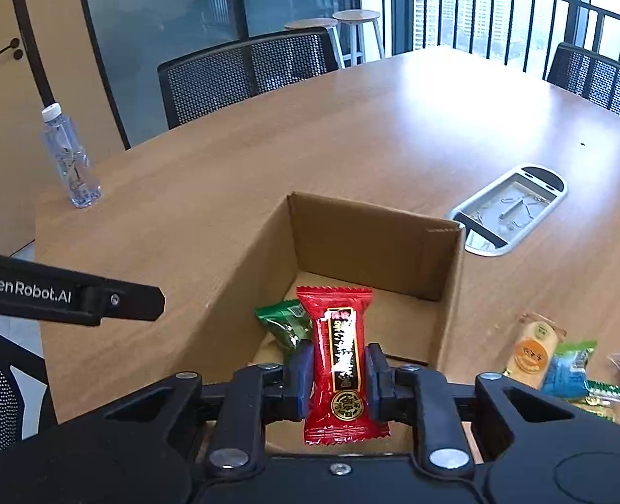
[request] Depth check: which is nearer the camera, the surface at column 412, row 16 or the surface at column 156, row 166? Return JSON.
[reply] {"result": "surface at column 156, row 166"}
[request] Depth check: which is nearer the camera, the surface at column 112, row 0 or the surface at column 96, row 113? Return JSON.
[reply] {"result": "surface at column 112, row 0"}
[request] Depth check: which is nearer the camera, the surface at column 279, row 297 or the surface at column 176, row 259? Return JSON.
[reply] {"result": "surface at column 279, row 297"}
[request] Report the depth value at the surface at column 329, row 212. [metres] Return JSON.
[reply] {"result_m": 0.32}
